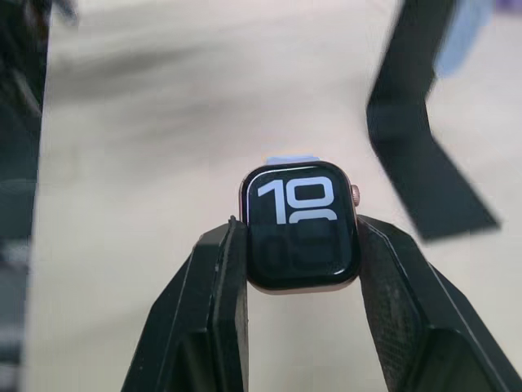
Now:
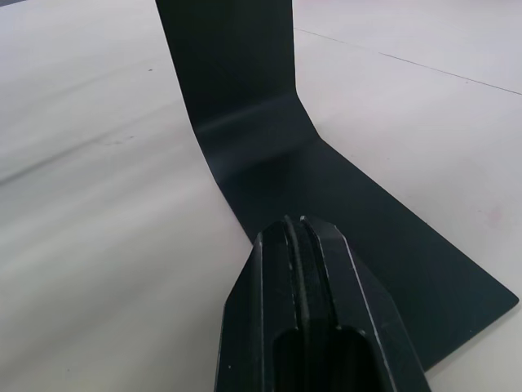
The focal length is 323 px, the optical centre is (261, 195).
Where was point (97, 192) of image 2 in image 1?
[301, 127]
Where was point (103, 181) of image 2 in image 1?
[303, 122]
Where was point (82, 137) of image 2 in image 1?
[284, 90]
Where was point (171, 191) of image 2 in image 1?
[342, 139]
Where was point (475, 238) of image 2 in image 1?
[493, 207]
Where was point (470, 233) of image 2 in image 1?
[491, 205]
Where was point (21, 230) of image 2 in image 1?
[265, 135]
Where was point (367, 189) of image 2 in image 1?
[447, 170]
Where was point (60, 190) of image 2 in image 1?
[280, 119]
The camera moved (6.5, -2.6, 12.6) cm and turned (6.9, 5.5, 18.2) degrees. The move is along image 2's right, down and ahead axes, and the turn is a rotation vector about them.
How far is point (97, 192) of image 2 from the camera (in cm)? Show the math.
In image 1: (301, 127)
Lens distortion: small
With the camera's turn undone = (301, 127) rotated by (-6.9, -5.5, -18.2) degrees = (253, 162)
Shift in x = 253 - 97 = 156 px
Pixels from centre = 253 - 261 = -8 px
Depth = (focal length × move right - pixels from centre × move ahead) / shift = (323 × 6.5 - (-8) × 12.6) / 156 = (2099.5 - (-100.8)) / 156 = 2200.3 / 156 = 14.1 cm
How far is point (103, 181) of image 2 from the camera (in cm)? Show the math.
In image 1: (303, 122)
Lens distortion: small
With the camera's turn undone = (303, 122) rotated by (-6.9, -5.5, -18.2) degrees = (254, 157)
Shift in x = 254 - 103 = 151 px
Pixels from centre = 254 - 261 = -7 px
Depth = (focal length × move right - pixels from centre × move ahead) / shift = (323 × 6.5 - (-7) × 12.6) / 151 = (2099.5 - (-88.2)) / 151 = 2187.7 / 151 = 14.5 cm
